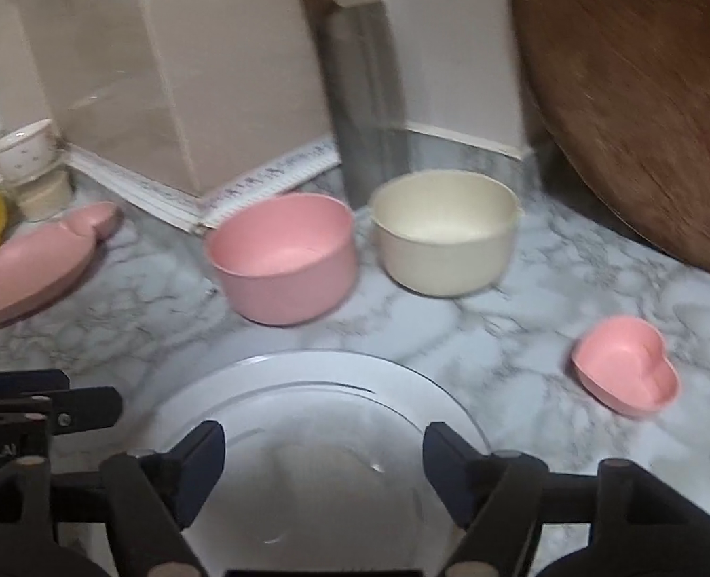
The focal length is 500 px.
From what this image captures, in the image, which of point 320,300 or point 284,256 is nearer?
point 320,300

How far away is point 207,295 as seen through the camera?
0.41 meters

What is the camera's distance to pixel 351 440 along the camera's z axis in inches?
10.66

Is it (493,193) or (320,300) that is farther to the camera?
(493,193)

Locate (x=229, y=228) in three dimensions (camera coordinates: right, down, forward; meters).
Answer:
(-0.099, -0.048, 0.393)

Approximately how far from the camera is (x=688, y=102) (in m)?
0.29

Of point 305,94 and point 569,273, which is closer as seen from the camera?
point 569,273

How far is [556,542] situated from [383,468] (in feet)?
0.32

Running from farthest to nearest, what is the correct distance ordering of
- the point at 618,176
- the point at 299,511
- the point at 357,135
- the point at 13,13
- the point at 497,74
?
the point at 13,13 > the point at 357,135 > the point at 497,74 > the point at 618,176 > the point at 299,511

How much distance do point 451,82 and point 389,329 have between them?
25.2cm

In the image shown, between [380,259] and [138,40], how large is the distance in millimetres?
264

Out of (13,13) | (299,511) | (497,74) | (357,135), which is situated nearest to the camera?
(299,511)

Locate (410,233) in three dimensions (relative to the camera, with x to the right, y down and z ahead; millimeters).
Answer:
(47, -47, 427)

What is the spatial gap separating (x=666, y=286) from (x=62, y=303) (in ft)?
1.78

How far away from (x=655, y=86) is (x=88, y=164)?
2.092 feet

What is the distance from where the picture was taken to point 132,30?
1.045ft

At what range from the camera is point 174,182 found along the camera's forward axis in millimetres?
415

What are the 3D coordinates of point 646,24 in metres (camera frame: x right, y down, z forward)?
(0.208, -0.188, 0.279)

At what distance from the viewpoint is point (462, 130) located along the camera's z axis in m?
0.47

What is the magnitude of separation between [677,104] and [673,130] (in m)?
0.02

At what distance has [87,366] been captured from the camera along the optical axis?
1.176 feet

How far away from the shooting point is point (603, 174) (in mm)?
379

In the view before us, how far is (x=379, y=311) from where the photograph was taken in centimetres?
37.0
